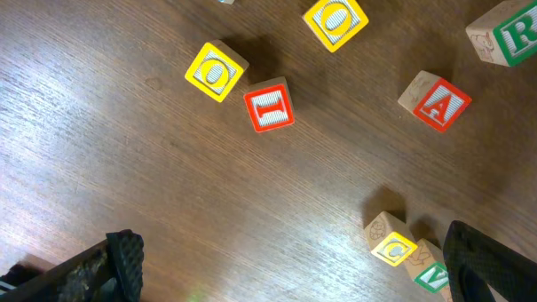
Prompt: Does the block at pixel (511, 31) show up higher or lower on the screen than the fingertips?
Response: Higher.

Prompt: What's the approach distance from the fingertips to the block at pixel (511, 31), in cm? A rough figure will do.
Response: 12 cm.

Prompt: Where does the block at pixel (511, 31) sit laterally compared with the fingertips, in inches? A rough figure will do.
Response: 6 in to the right.

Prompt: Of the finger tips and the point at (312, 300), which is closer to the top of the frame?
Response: The finger tips.

